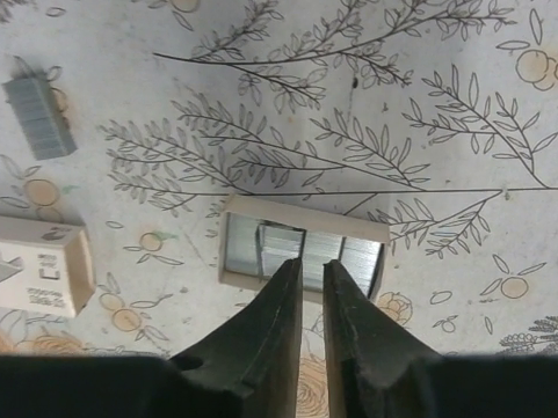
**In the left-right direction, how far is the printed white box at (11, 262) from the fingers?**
left by 107 mm

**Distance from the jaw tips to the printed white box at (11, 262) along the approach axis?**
17 mm

